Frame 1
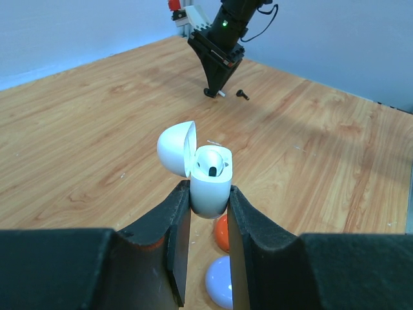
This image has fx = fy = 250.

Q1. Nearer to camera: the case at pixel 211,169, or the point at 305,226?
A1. the case at pixel 211,169

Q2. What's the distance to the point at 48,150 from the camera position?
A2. 37.9 cm

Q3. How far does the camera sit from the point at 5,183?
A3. 32.6 cm

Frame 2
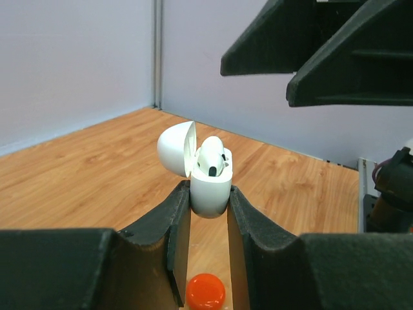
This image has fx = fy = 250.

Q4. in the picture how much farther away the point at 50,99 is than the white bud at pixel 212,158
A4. 50.3 cm

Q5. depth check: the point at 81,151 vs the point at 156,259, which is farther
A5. the point at 81,151

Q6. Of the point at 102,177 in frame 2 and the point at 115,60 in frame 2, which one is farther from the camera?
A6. the point at 115,60 in frame 2

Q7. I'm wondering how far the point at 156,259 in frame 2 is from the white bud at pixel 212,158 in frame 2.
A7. 7.2 cm

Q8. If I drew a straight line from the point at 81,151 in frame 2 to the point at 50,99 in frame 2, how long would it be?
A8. 16.6 cm

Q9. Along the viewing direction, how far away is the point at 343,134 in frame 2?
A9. 72.8 cm

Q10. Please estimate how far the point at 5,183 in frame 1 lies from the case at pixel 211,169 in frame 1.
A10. 33.6 cm

